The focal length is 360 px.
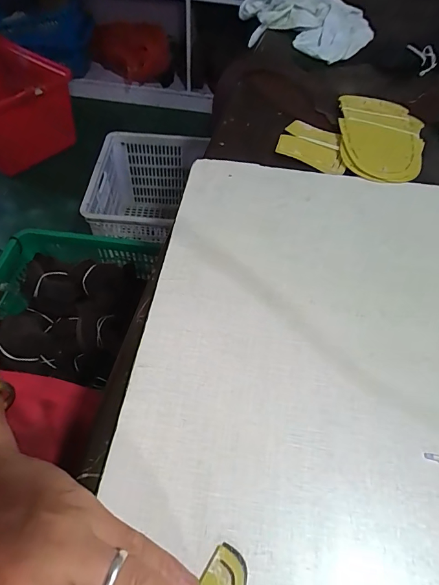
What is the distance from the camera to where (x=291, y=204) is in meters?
0.37

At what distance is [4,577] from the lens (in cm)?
14.5

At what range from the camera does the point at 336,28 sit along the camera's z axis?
2.187ft

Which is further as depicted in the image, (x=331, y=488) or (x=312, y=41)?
(x=312, y=41)

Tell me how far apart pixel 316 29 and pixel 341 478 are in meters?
0.77

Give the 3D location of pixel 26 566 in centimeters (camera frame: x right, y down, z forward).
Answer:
(-7.9, 11.2, 14.9)

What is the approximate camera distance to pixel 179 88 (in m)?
2.00

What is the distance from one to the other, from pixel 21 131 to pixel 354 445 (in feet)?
5.88

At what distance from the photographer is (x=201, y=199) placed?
37.1 centimetres

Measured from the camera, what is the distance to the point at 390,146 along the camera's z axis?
0.44m

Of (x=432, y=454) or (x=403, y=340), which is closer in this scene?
(x=432, y=454)

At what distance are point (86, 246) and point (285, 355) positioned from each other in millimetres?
834

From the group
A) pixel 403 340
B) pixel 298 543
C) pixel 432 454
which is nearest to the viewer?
pixel 298 543

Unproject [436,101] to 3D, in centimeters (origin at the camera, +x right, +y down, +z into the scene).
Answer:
(32.8, -28.8, 54.9)

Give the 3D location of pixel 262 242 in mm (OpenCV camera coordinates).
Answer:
(40, -47, 340)

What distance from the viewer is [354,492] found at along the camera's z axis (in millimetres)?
217

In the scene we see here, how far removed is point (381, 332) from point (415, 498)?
0.378ft

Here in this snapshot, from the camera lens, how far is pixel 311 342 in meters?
0.28

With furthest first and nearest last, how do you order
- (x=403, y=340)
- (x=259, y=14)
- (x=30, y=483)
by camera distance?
(x=259, y=14)
(x=403, y=340)
(x=30, y=483)

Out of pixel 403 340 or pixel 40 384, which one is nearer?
pixel 403 340

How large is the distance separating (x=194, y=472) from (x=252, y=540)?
0.154 ft

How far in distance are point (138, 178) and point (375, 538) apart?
1.38m

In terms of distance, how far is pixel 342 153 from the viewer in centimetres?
42.8
